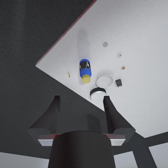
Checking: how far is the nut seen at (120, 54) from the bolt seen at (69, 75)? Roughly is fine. ~22 cm.
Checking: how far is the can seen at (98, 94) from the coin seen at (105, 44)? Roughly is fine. ~24 cm.
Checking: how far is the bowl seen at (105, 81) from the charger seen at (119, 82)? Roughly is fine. ~6 cm.
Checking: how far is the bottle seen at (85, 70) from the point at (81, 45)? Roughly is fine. ~9 cm.
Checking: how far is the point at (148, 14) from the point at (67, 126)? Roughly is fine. ~242 cm.
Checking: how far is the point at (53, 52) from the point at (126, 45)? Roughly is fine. ~27 cm.
